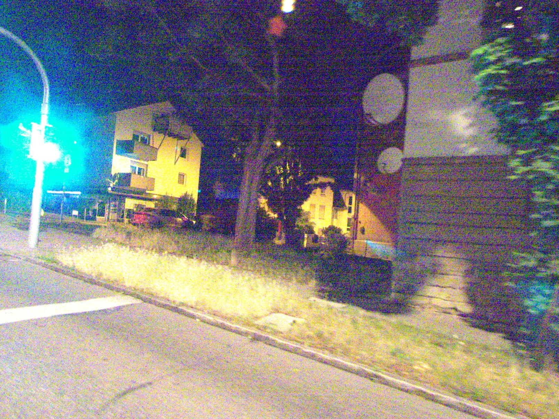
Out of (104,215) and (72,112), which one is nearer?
(104,215)

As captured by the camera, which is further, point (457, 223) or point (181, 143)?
point (181, 143)

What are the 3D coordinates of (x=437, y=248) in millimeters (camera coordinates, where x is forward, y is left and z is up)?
(6926, -3113, -736)

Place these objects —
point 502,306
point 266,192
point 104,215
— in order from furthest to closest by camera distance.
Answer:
1. point 104,215
2. point 266,192
3. point 502,306

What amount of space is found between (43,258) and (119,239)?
15.6ft

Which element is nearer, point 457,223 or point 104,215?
point 457,223

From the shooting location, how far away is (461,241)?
266 inches

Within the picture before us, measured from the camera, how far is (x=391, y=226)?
19.7 meters

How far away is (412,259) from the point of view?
708cm

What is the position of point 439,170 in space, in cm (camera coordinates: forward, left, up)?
(704, -317, 74)

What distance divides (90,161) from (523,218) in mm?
32008

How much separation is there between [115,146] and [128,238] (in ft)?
65.0

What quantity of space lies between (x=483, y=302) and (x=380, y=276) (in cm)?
436

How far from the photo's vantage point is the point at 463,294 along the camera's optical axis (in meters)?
6.62

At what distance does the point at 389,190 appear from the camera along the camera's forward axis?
20186mm

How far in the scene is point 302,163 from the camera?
2091 centimetres

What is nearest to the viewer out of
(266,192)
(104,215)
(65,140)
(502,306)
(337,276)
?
(502,306)

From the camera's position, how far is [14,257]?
7576mm

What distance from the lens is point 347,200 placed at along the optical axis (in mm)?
44100

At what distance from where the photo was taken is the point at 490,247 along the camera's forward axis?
258 inches

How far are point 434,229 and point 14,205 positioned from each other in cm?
2784

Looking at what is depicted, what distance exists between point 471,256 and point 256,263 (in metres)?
5.48

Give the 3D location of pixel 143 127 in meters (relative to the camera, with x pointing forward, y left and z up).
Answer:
(31.20, 12.49, 7.18)
